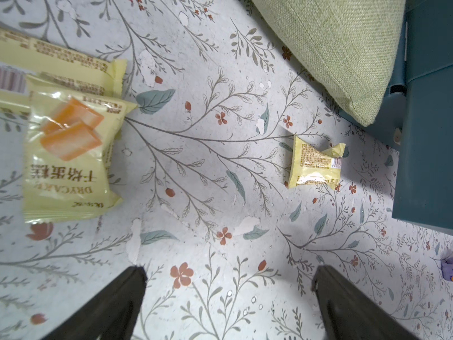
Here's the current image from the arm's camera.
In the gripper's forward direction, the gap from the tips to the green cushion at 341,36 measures 12.0 centimetres.
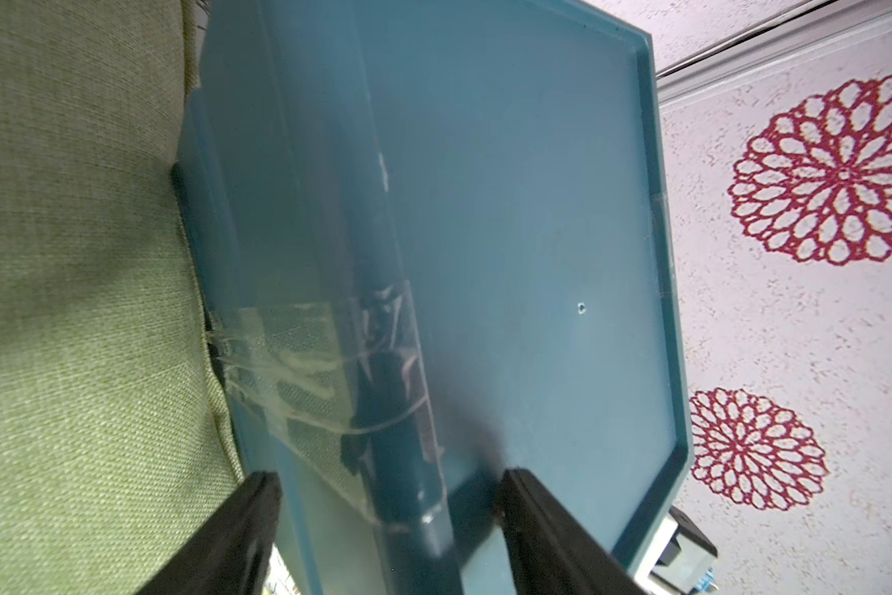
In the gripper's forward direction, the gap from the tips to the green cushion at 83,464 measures 2.2 centimetres.
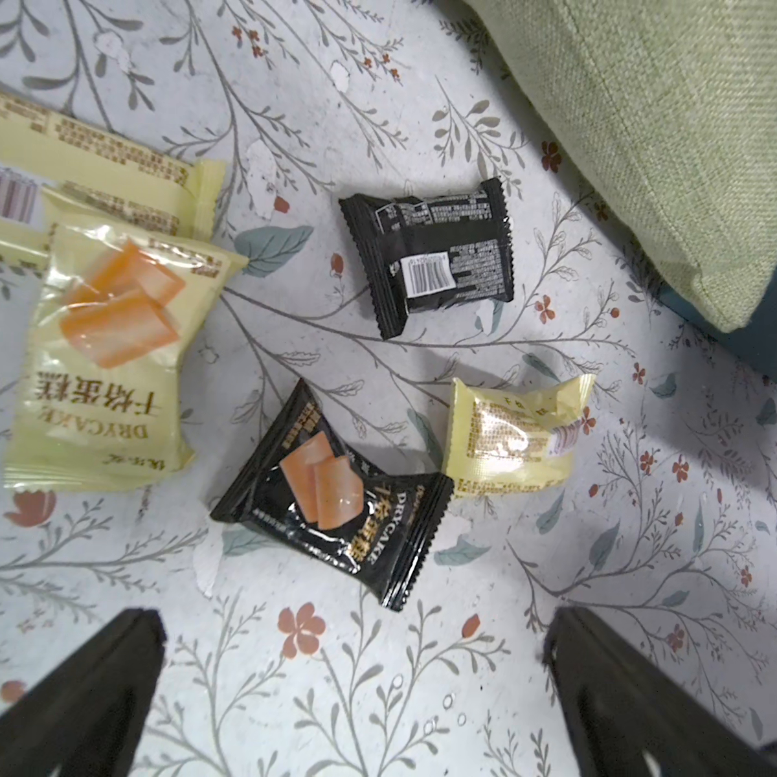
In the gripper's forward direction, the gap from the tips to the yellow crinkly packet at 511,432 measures 8.6 centimetres.
